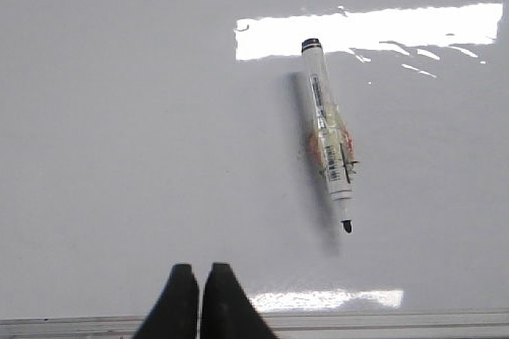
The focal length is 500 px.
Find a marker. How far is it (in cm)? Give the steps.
Position in the image: (329, 141)
Edge pixels: (302, 51), (349, 201)
Span in pixels = sqrt((349 - 302)**2 + (201 - 51)**2) = 157 px
Real span ~ 11.1 cm
Distance = focal length * real span / span in pixels = 500 * 11.1 / 157 = 35.4 cm
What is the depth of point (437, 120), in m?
0.363
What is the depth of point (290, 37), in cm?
38.5
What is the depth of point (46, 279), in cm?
32.3
